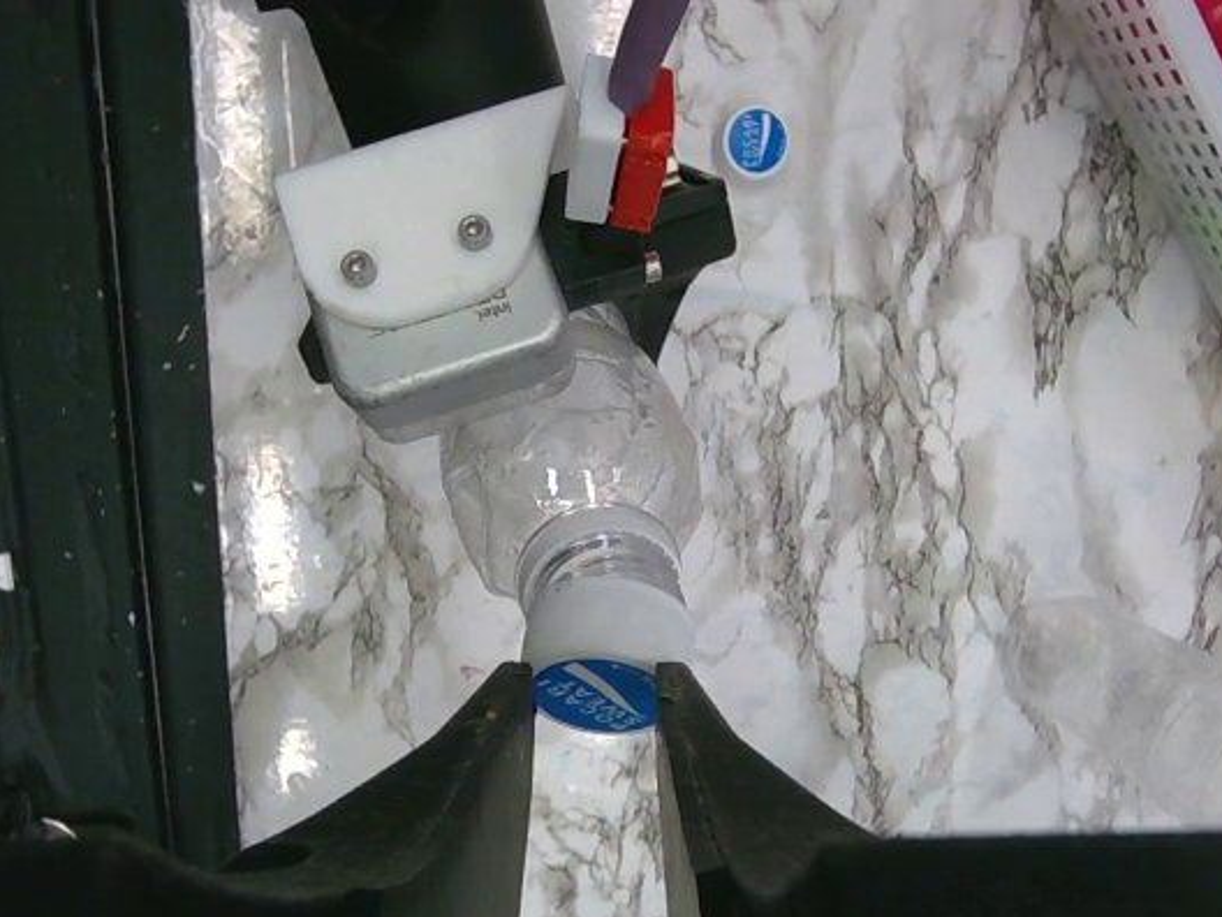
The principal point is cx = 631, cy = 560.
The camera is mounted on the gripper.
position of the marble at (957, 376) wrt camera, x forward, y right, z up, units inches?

(16.8, 6.0, 3.4)

